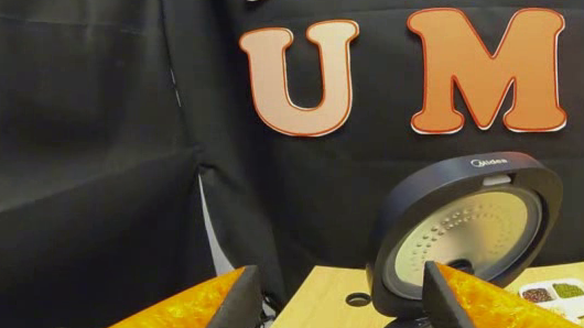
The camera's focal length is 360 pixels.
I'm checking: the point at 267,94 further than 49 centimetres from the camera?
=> Yep
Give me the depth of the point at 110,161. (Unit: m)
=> The point at 110,161 sits about 0.759 metres away.
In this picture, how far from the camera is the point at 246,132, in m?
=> Roughly 1.013 metres.
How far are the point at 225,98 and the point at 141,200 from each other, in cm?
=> Just about 40.3 centimetres.
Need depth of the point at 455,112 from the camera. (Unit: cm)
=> Close to 71.7 centimetres.
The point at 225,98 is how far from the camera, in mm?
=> Approximately 986 millimetres.
